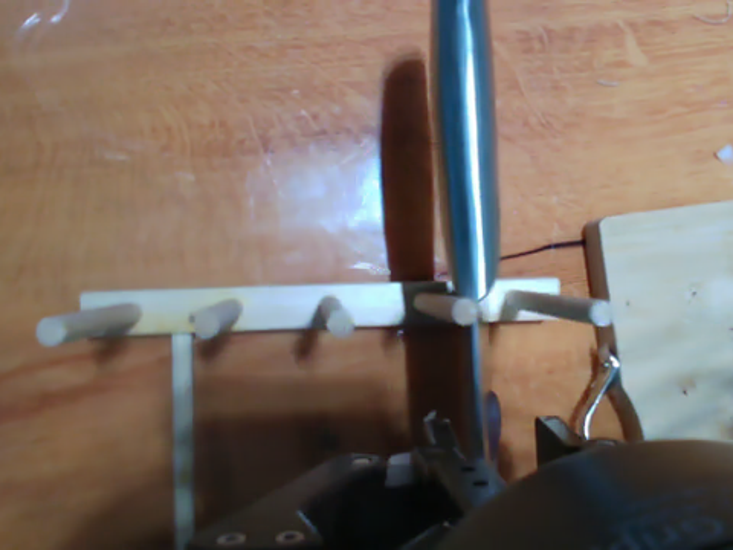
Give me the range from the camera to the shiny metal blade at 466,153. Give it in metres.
roughly 0.230m
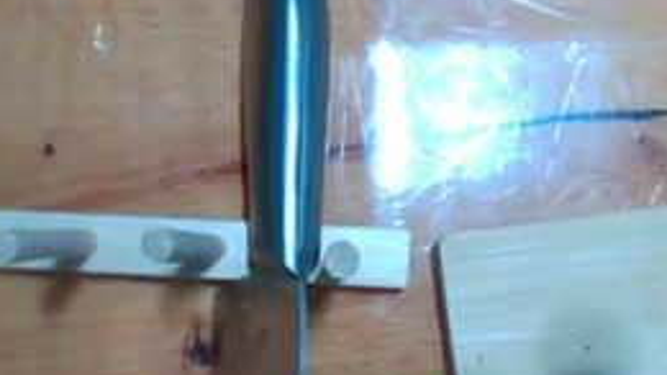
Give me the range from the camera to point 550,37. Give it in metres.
roughly 0.396m
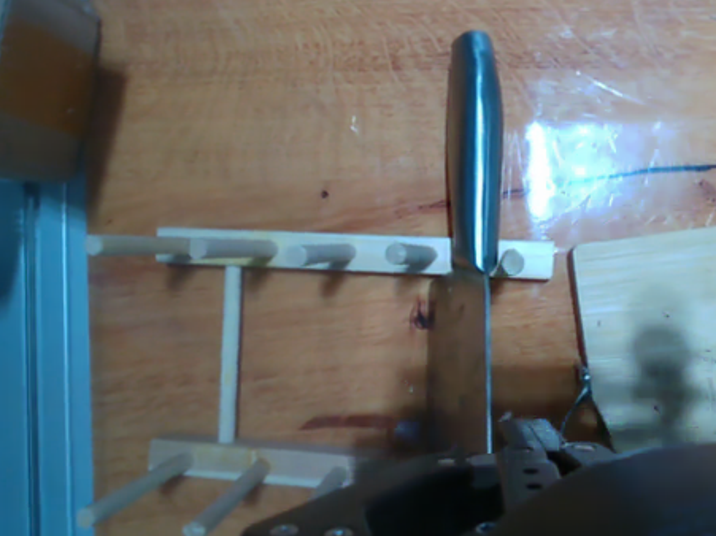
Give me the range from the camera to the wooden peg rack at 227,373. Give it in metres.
roughly 0.382m
